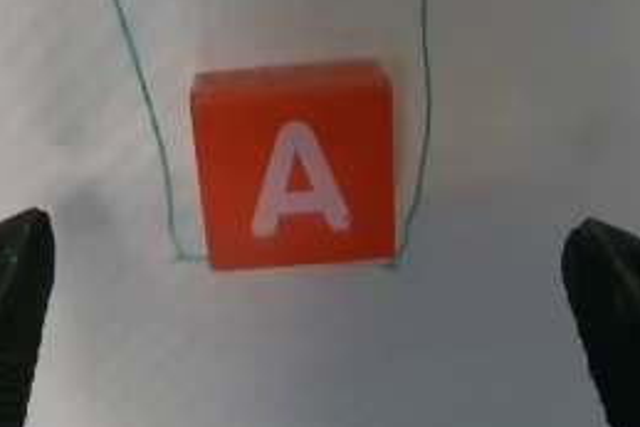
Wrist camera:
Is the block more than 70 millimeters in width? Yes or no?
no
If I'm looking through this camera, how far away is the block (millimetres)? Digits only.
116
